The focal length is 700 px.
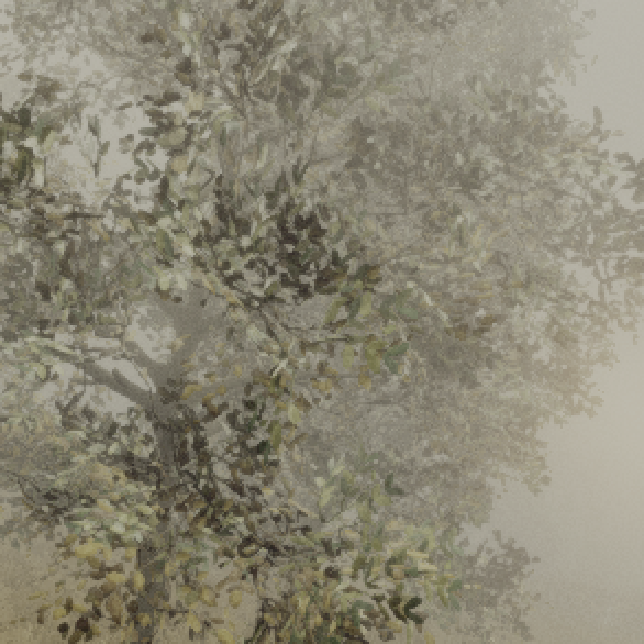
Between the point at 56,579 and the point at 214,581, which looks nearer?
the point at 56,579

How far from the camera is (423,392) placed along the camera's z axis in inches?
429

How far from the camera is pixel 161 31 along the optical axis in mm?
4646

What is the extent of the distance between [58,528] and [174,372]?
39.4ft

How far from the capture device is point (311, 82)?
12222mm

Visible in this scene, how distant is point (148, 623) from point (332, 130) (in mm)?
5561

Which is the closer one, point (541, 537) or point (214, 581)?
point (214, 581)

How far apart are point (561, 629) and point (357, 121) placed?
25183 mm

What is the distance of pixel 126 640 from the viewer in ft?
21.7

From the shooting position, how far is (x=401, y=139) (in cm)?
840

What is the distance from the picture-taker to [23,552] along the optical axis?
55.2 feet

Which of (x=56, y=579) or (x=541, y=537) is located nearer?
(x=56, y=579)

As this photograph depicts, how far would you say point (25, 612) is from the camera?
39.2 ft

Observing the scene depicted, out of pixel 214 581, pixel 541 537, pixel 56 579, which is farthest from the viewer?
pixel 541 537

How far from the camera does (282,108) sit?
21.3ft

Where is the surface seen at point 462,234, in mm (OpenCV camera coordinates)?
(1388, -978, 7301)

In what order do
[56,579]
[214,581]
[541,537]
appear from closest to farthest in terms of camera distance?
[56,579] < [214,581] < [541,537]

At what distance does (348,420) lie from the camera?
44.5 feet

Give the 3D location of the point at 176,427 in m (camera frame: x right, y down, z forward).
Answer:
(-1.62, 1.05, 7.86)

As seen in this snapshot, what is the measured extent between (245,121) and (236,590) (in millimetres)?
4103

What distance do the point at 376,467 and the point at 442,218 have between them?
238 inches
